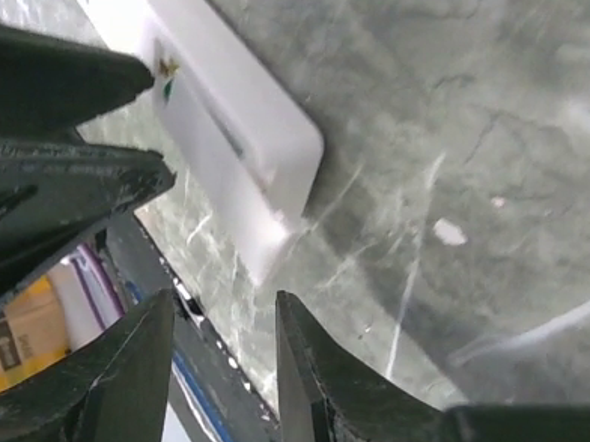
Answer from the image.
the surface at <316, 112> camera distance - 0.15m
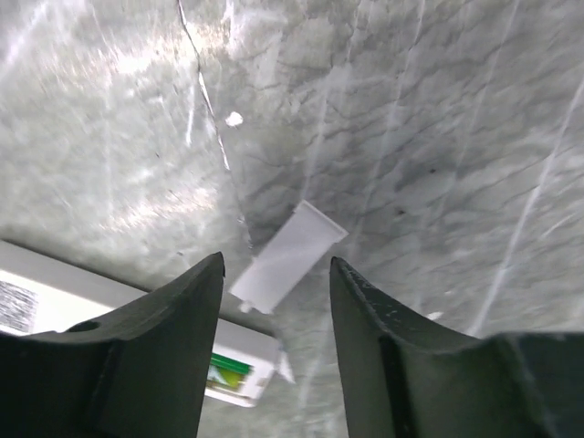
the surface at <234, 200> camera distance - 0.16m
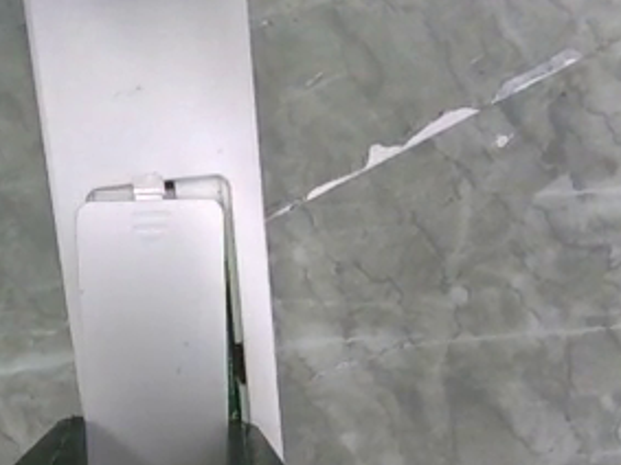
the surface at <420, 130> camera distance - 0.17m
